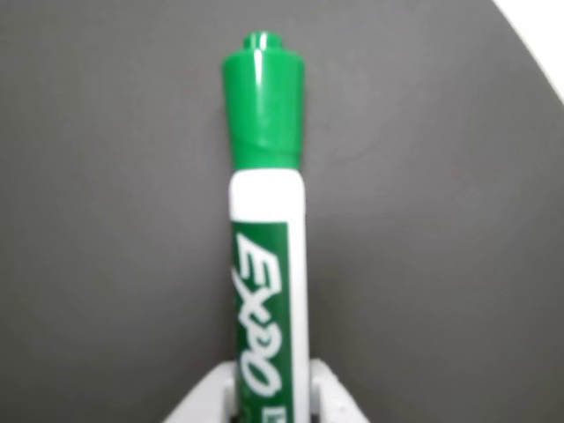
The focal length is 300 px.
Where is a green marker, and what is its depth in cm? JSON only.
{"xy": [263, 74], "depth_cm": 7.0}
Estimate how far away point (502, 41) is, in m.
0.081
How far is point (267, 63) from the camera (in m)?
0.070
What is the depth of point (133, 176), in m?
0.093
